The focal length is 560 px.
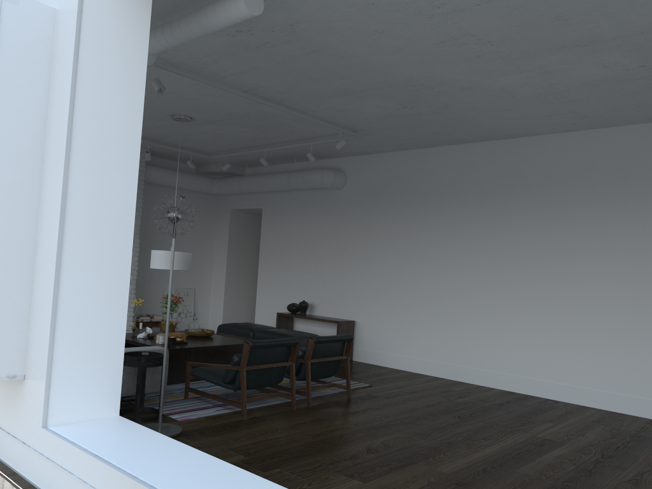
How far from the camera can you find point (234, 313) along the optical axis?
36.8ft

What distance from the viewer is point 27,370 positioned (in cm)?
351

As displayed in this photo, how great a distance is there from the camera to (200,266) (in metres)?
11.1

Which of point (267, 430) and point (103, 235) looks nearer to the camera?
point (103, 235)

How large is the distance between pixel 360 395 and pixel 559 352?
8.07ft

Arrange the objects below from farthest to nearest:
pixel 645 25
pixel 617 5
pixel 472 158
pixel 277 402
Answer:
pixel 472 158
pixel 277 402
pixel 645 25
pixel 617 5

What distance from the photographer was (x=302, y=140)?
819 cm

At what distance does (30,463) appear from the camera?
3379mm

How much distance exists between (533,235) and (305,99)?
329cm

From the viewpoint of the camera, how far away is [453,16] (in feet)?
13.2

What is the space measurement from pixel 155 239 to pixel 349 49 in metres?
6.64

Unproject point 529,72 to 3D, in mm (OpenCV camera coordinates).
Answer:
(1799, -1523, 4994)

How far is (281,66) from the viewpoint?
524cm

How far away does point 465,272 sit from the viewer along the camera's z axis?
762 centimetres

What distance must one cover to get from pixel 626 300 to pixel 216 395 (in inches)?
181

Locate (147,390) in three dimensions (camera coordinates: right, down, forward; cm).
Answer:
(-164, 134, 518)

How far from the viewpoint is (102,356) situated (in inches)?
106

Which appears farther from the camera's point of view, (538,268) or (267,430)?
(538,268)

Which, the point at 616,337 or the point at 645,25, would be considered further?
the point at 616,337

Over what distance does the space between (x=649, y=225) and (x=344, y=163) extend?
4.56m

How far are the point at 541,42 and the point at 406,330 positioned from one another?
4.74 metres

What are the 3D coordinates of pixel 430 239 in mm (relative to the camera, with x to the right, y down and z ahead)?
(1477, -68, 8013)

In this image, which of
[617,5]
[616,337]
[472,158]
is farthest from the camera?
[472,158]
